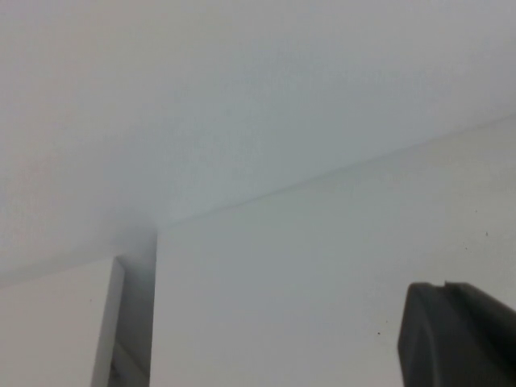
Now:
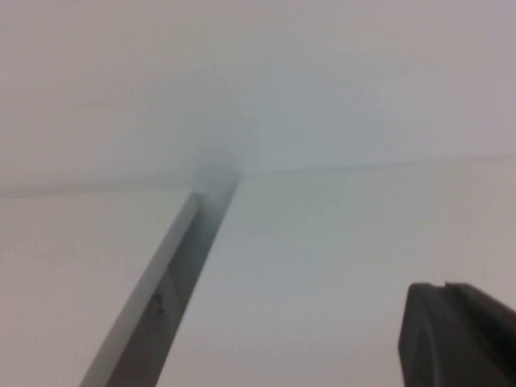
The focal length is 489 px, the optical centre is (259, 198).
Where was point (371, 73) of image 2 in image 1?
[277, 107]
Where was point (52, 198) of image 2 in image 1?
out of view
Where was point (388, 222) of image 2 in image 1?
[320, 244]
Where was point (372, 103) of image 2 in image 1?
[284, 132]
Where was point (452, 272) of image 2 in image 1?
[386, 288]
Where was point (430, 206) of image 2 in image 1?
[353, 222]
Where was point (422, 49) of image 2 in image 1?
[320, 80]
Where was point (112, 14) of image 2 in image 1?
[7, 93]
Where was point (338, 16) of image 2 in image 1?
[237, 62]
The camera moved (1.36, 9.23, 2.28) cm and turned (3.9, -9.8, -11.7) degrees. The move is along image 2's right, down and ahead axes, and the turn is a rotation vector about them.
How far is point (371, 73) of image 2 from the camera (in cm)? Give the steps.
Same point in image 1: (277, 107)
Lens distortion: small
Corrected for the turn = (277, 107) rotated by (-3.9, 9.8, 11.7) degrees = (376, 153)
Shift in y = 153 - 73 = 80 px
Pixels from centre = 153 - 198 = -45 px
Depth = (focal length · move down - pixels from centre · move ahead) / shift = (489 · 9.23 - (-45) · 2.28) / 80 = (4513.47 - (-102.6)) / 80 = 4616.07 / 80 = 57.7 cm
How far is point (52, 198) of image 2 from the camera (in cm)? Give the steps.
Same point in image 1: out of view, so can't triangulate
Estimated depth ≈ 75.8 cm
